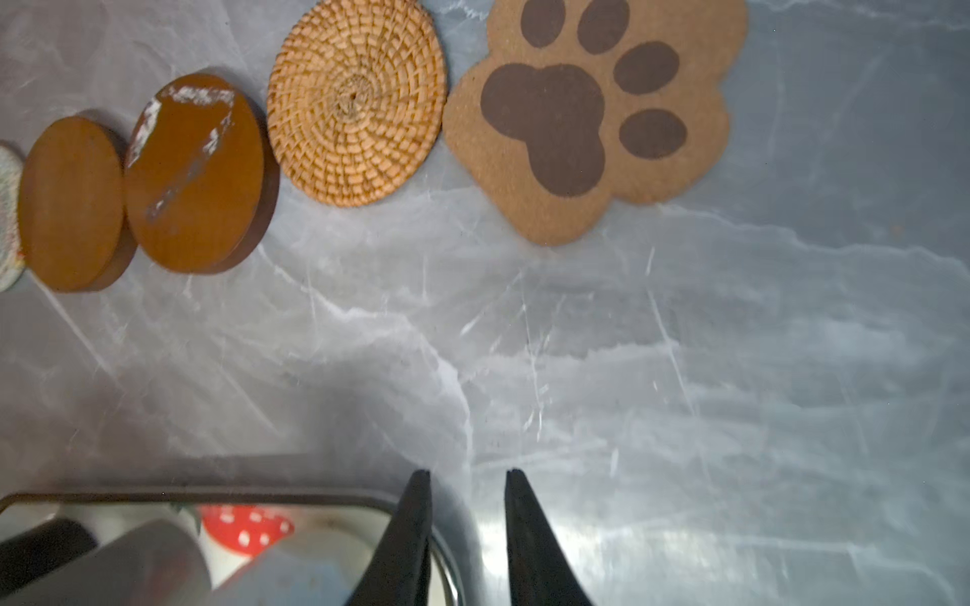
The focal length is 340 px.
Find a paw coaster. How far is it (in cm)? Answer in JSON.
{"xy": [587, 116], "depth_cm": 14.8}
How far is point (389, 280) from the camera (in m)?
0.178
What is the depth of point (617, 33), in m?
0.145
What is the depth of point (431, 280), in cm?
17.3
